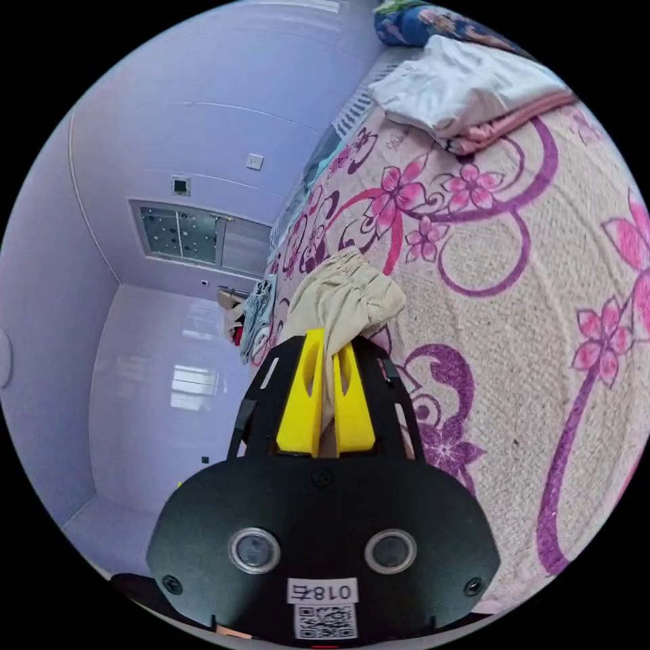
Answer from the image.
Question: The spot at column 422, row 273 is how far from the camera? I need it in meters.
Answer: About 0.187 meters.

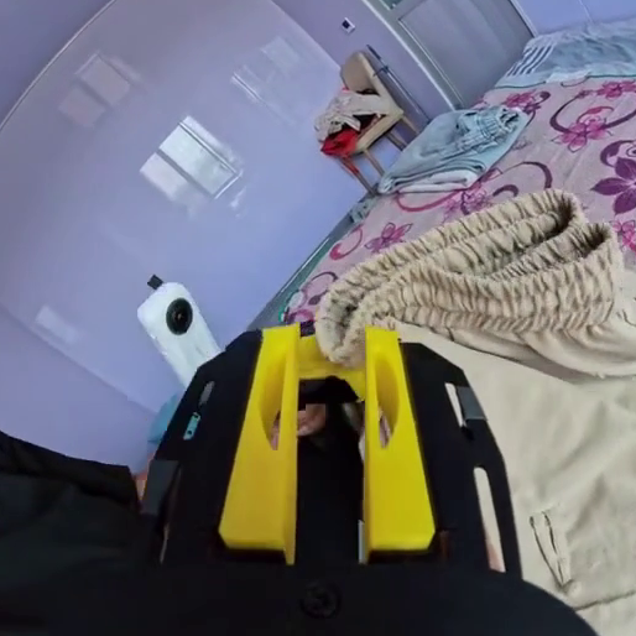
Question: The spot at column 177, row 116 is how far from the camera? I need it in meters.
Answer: About 2.254 meters.

